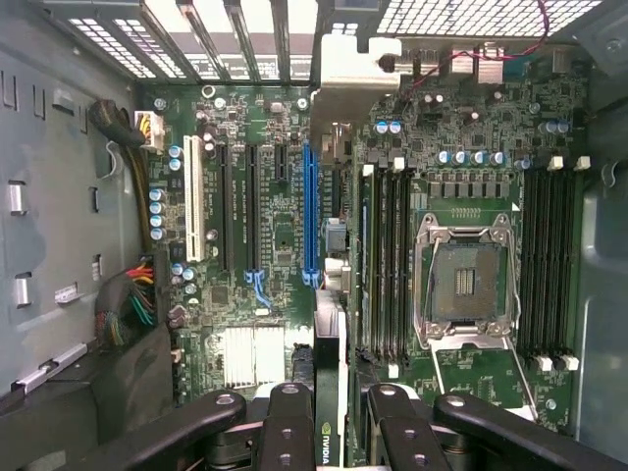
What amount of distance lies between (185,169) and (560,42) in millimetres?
262

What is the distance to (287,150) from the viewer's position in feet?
0.90

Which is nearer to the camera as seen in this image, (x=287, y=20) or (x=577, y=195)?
(x=287, y=20)

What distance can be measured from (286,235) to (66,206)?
0.456ft

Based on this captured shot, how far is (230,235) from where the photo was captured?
280 millimetres

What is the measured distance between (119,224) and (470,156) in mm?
249

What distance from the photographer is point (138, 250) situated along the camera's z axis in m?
0.27

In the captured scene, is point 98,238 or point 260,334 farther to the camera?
point 260,334

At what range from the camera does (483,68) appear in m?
0.25

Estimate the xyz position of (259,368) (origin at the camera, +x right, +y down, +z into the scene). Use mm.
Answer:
(-40, 96, 287)

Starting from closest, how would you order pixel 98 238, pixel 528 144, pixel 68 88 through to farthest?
1. pixel 68 88
2. pixel 98 238
3. pixel 528 144

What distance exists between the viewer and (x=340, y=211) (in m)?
0.28

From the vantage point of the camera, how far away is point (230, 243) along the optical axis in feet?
0.92

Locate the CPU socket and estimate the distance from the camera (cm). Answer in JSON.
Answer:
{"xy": [463, 280], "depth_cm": 29.0}

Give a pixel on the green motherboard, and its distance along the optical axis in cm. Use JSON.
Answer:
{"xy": [275, 235], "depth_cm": 28.3}

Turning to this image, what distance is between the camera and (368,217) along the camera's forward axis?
276 millimetres

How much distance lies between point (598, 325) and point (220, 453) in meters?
0.30

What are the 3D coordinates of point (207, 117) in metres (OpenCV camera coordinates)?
(-0.075, -0.087, 0.274)

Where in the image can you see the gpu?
[332, 339]

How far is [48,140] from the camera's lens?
7.02 inches
